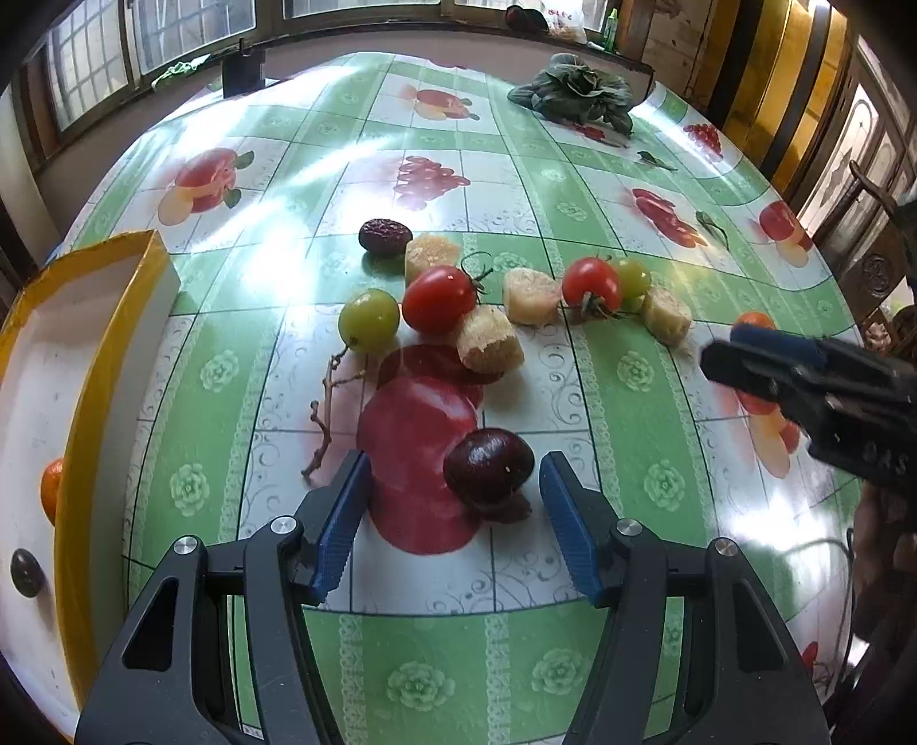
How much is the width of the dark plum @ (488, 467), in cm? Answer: ~2.8 cm
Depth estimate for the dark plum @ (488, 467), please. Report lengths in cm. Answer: ~10.8 cm
